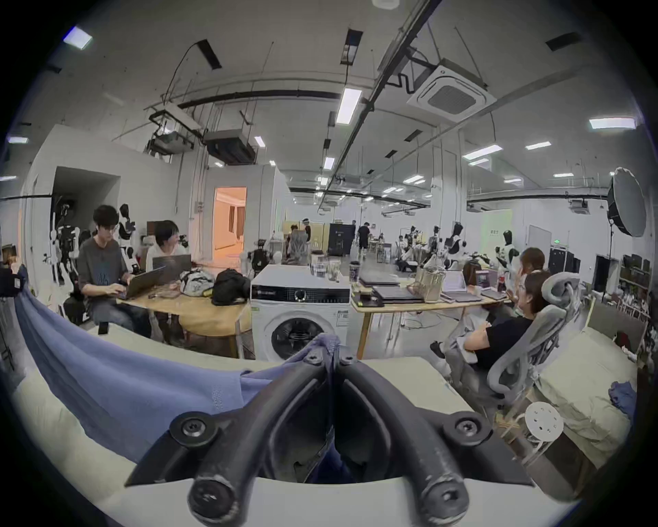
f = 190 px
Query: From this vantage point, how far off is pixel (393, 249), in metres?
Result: 7.208 metres
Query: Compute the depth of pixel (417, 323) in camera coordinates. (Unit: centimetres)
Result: 249.4 centimetres
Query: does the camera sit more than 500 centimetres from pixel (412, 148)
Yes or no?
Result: yes
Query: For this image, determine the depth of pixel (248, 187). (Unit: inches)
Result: 211.5 inches
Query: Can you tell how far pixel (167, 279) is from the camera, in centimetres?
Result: 106.5 centimetres
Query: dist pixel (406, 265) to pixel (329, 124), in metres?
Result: 5.713 metres
